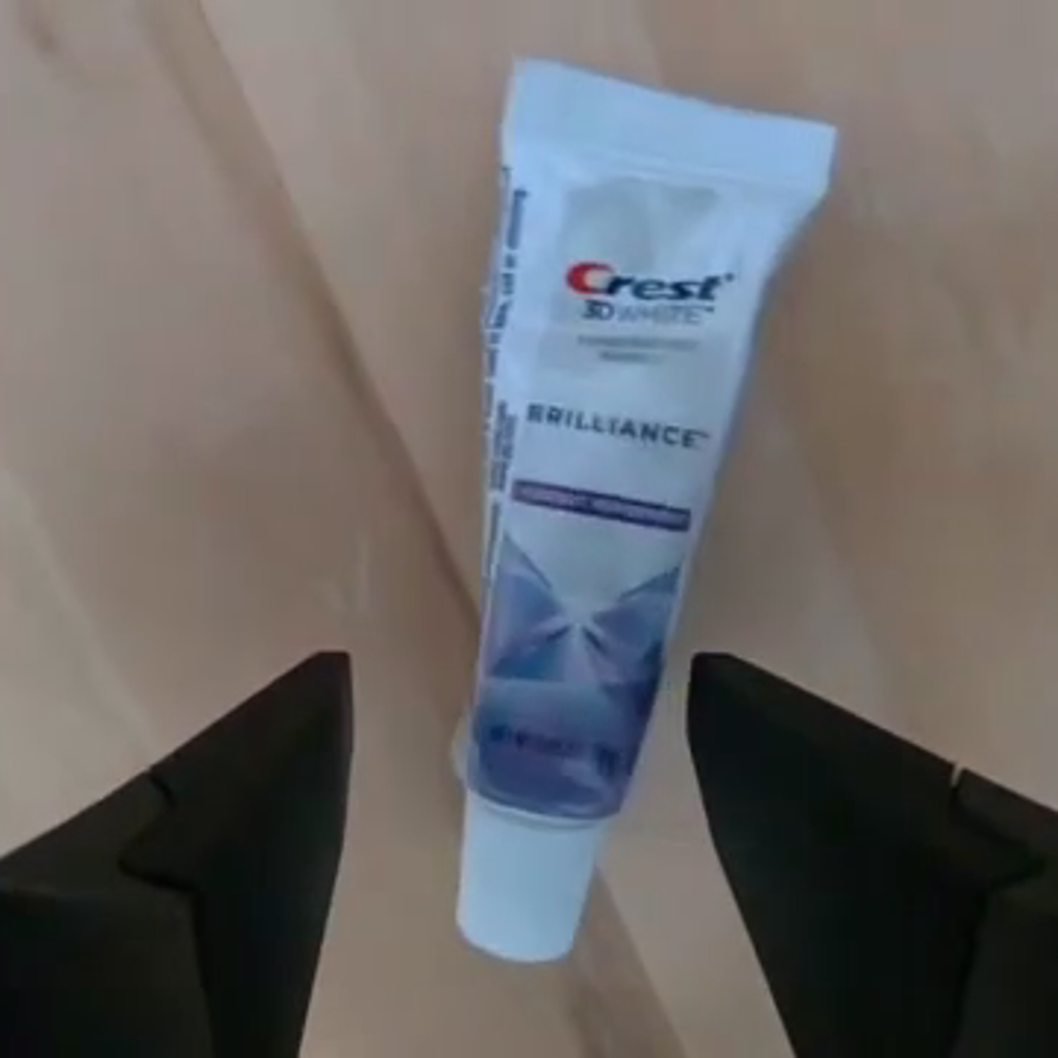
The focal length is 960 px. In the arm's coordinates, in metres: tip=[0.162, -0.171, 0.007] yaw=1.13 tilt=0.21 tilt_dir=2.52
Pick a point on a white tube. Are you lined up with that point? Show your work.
White tube: at (662, 186)
Going straight down, the gripper lands at: (527, 705)
Error right in the picture ≈ 0.014 m
Error up in the picture ≈ 0.057 m
Picture right, in the arm's axes = (cos(yaw), sin(yaw)) = (cos(1.13), sin(1.13)) = (0.427, 0.904)
Picture up, in the arm's axes = (-sin(yaw), cos(yaw)) = (-0.904, 0.427)
Move = error right × picture right + error up × picture up = 0.014 × (0.427, 0.904) + 0.057 × (-0.904, 0.427) = (-0.046, 0.037) m
New position = tip + move = (0.162, -0.171) + (-0.046, 0.037) = (0.116, -0.134) m
Length of the move = √((-0.046)² + 0.037²) = 0.059 m
Lined up (within 0.02 m)? 0.059 ≥ 0.02, so no
